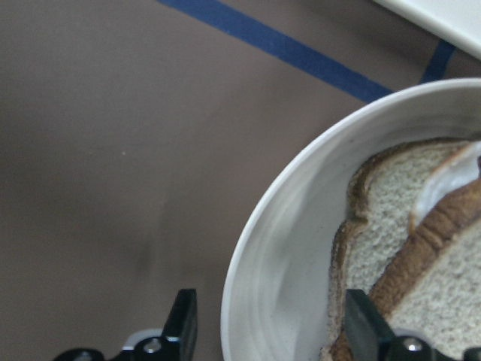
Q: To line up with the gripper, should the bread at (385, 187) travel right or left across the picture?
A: left
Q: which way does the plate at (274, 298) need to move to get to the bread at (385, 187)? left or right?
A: right
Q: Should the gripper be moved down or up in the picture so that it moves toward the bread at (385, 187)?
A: up
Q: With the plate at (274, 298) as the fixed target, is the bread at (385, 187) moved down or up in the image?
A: down
